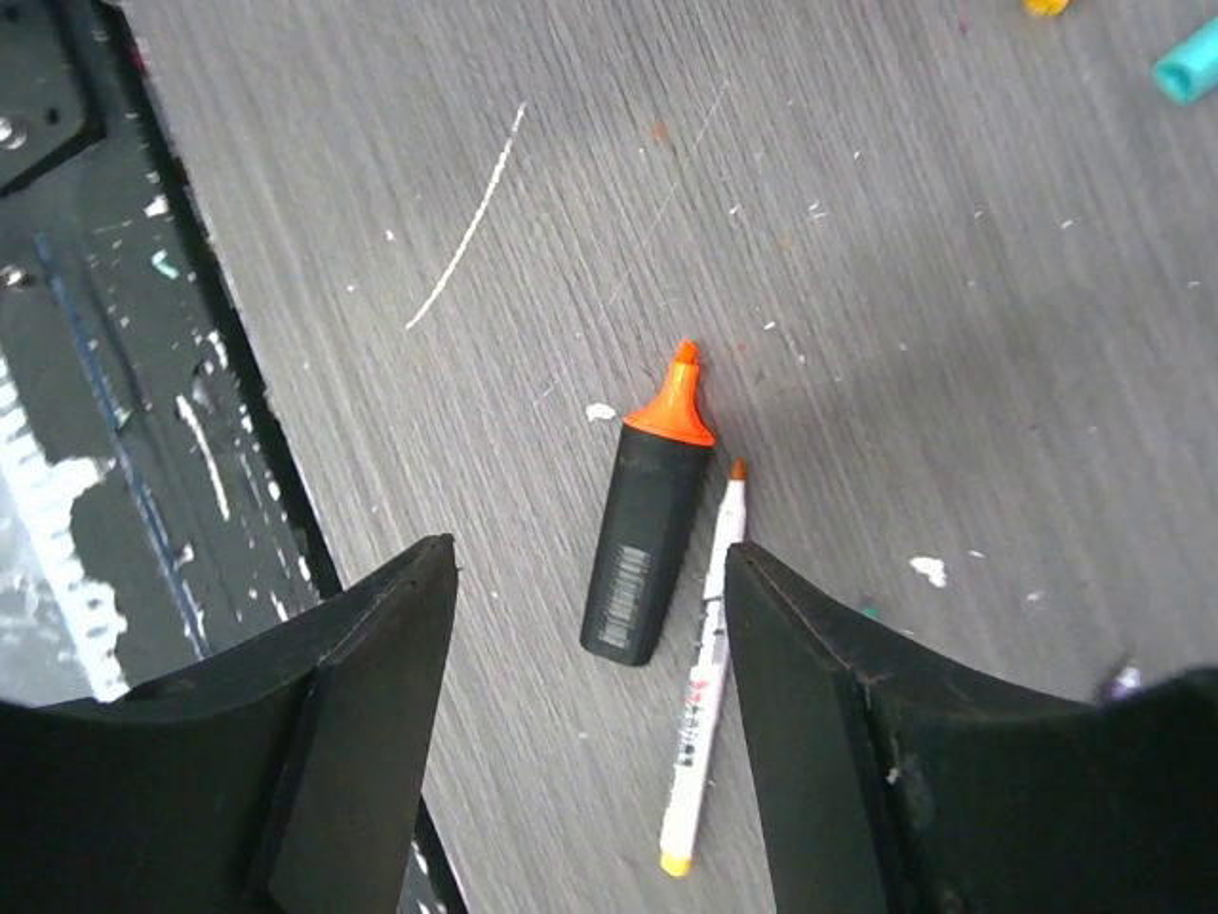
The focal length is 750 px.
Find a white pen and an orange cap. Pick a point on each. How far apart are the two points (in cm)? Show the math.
White pen: at (705, 694), depth ≈ 22.6 cm
Orange cap: at (670, 417), depth ≈ 21.2 cm
Offset across the image ≈ 8.3 cm
Depth offset = 22.6 − 21.2 = 1.4 cm
Straight-line distance = √(offset across the image² + depth offset²) = √(8.3² + 1.4²) = 8.4 cm
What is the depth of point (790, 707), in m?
0.098
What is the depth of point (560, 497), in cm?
24.1
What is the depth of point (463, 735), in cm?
26.3
